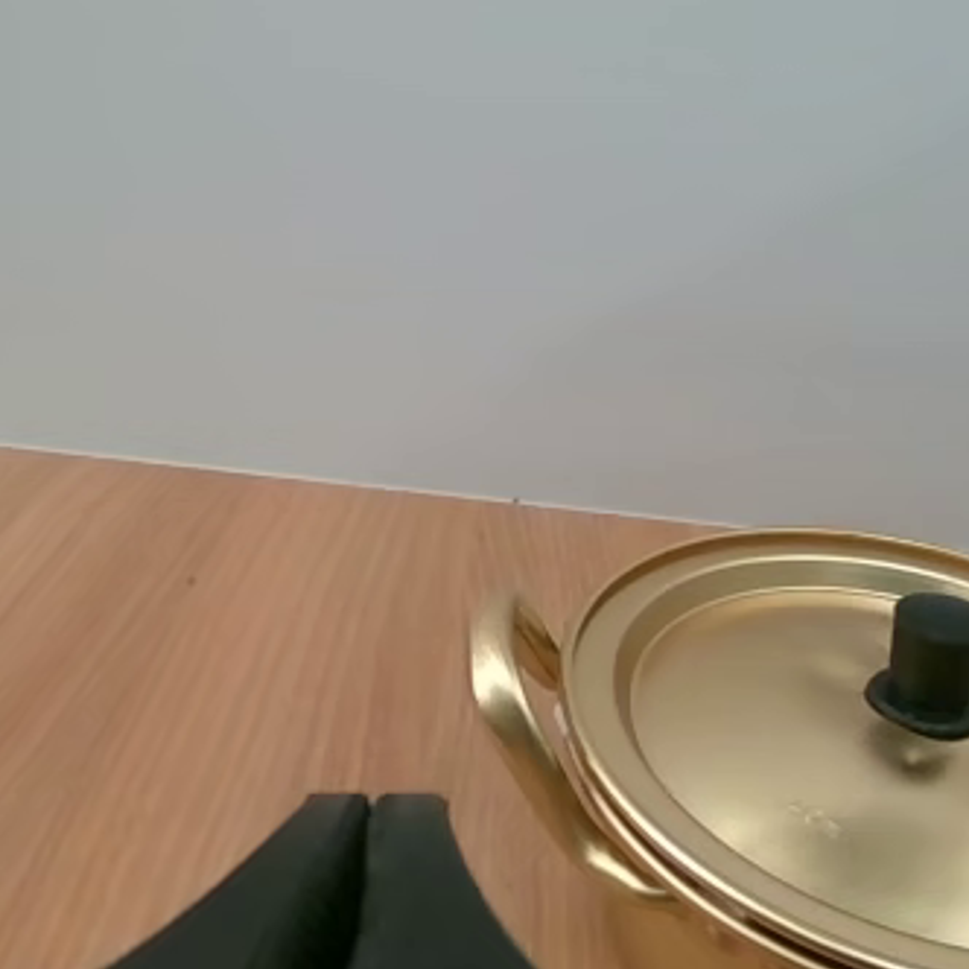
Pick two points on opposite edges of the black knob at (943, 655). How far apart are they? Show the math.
True span ≈ 3.2 cm
Edge pixels: (917, 730), (964, 598)
Span in pixels = √((964 - 917)² + (730 - 598)²) = 140 px
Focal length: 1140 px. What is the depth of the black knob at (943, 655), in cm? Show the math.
Depth = focal length × true span / span in pixels = 1140 × 3.2 / 140 = 26.1 cm
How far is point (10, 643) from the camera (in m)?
0.379
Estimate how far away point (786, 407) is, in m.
0.475
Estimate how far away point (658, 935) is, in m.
0.247
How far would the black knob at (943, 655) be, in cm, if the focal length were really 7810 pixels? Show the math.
Depth = focal length × true span / span in pixels = 7810 × 3.2 / 140 = 178.5 cm
